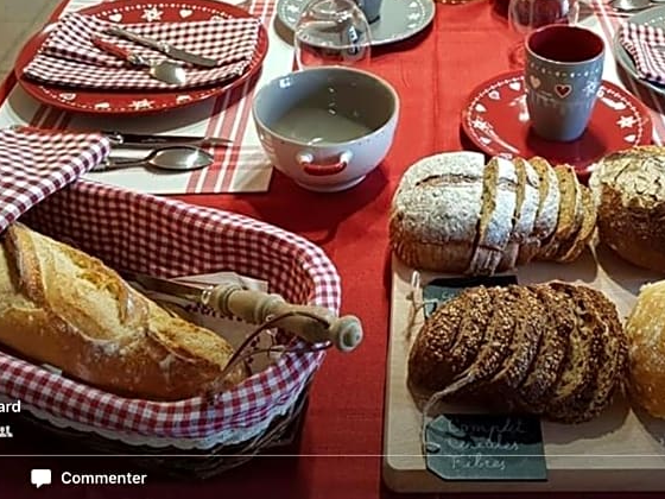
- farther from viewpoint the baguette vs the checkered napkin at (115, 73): the checkered napkin
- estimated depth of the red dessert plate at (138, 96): 1.42 m
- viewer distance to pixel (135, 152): 1.36 m
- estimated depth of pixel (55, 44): 1.48 m
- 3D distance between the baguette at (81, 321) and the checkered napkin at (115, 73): 0.44 m
